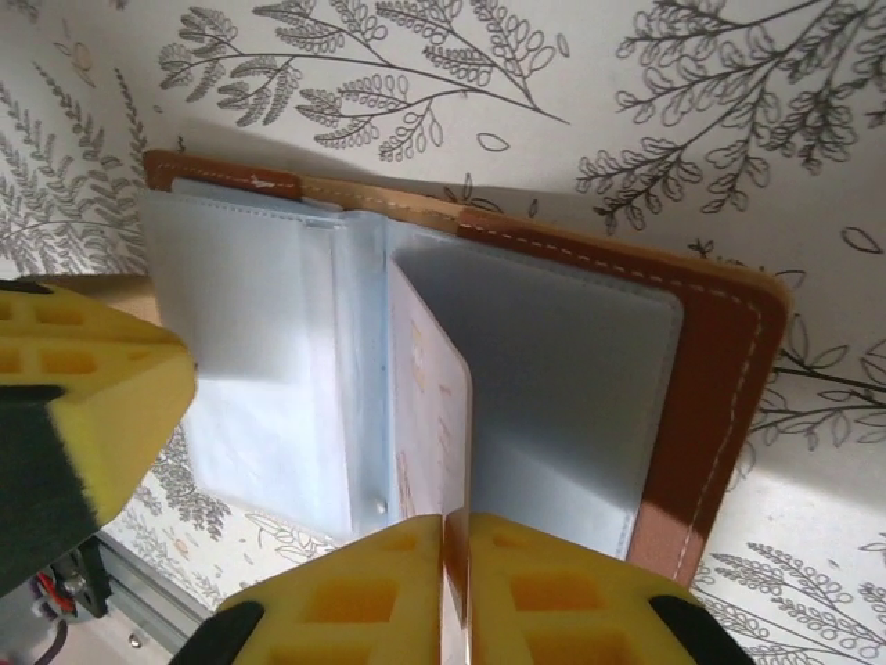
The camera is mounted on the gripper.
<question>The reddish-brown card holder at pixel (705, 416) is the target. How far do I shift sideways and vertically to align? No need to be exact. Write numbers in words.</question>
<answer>Right by four centimetres and up by two centimetres.</answer>
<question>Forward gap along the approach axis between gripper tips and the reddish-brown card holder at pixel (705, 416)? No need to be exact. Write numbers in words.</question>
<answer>One centimetre.</answer>
